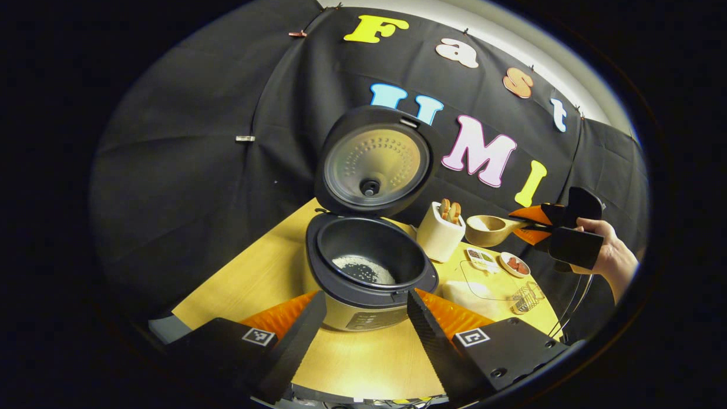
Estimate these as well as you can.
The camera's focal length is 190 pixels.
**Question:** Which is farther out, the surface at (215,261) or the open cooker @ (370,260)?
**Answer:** The surface at (215,261)

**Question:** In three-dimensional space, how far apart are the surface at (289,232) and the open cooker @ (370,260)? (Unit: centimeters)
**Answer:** 26.9 cm

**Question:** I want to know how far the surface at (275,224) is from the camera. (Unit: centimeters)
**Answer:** 92.6 cm

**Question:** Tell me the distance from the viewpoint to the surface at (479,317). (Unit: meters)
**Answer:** 0.079 m

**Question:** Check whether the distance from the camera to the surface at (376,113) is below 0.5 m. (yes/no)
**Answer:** Yes

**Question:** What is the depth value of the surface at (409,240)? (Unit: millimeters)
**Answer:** 385 mm

